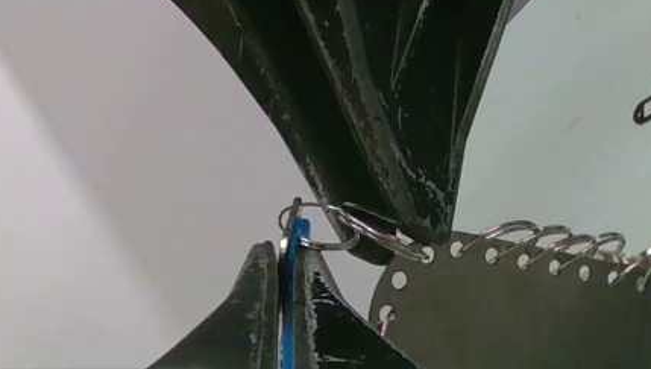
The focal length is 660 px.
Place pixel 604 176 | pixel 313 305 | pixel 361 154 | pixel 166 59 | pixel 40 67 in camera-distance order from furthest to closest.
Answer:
pixel 166 59 → pixel 40 67 → pixel 604 176 → pixel 361 154 → pixel 313 305

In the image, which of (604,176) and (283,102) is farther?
(604,176)

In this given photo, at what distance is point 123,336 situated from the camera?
2.393 ft

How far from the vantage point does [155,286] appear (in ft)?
2.51

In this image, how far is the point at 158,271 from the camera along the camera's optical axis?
0.77 meters

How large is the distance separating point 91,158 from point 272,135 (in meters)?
0.25

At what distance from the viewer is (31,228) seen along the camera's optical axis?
28.85 inches

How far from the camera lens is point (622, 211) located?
55.3cm

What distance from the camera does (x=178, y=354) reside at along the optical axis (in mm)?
87

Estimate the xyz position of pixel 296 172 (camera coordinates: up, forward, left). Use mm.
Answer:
(17, 905, 41)

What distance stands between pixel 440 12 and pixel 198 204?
68.7 centimetres

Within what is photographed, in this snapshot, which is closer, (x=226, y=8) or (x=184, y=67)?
(x=226, y=8)

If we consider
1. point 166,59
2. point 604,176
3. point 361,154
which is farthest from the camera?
point 166,59

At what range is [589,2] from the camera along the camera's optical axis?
0.71 m

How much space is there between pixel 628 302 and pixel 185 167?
711 millimetres

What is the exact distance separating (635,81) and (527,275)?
1.617 feet

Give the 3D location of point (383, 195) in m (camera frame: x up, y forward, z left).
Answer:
(-0.002, 0.152, -0.013)

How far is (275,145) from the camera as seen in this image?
91.1 cm

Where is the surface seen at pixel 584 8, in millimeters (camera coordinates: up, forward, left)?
(192, 721, -282)

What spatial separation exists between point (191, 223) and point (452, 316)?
26.70 inches

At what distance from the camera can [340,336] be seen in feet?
0.30

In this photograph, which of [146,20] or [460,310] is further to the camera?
[146,20]
